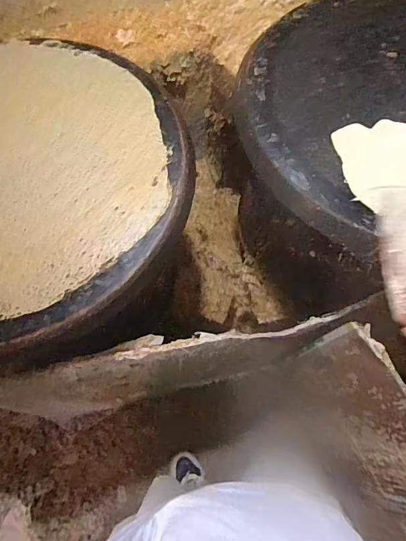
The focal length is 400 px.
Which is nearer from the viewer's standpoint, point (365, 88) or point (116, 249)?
point (116, 249)

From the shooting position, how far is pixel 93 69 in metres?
0.720

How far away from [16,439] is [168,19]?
1.166 metres

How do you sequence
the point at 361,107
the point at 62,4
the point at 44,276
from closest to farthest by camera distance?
the point at 44,276, the point at 361,107, the point at 62,4

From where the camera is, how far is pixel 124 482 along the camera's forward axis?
3.941 ft

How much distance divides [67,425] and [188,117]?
0.951 m

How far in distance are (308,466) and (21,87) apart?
1.112 metres

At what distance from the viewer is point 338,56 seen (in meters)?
0.689

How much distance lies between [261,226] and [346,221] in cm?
29.2

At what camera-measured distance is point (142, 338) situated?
715mm

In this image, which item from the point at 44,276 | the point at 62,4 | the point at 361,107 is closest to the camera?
the point at 44,276

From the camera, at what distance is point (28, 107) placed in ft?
2.264

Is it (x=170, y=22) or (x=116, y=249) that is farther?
(x=170, y=22)

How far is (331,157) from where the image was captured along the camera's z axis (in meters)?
0.649

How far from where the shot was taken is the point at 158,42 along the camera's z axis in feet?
2.941

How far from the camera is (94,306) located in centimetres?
58.4

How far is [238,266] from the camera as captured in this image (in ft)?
4.089

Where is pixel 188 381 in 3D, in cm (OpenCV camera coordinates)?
(-4.9, 32.4, 126.7)

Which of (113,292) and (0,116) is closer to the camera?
(113,292)

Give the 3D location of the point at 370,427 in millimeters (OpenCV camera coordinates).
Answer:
(309, 279, 782)

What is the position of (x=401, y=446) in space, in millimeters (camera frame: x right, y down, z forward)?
(333, 287, 717)

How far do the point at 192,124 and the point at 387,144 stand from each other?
66.6 centimetres

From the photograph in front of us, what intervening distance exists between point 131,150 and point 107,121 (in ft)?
0.254
